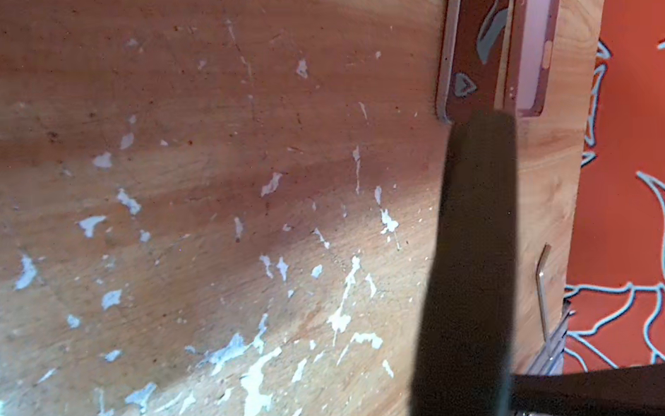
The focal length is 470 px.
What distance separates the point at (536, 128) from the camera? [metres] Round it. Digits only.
0.42
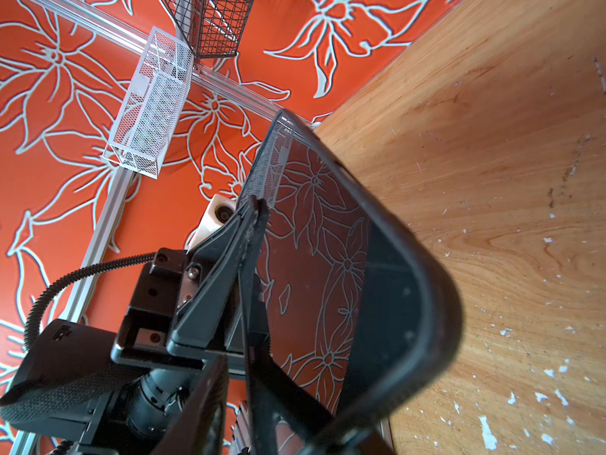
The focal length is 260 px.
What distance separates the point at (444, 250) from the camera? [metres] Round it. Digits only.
0.30
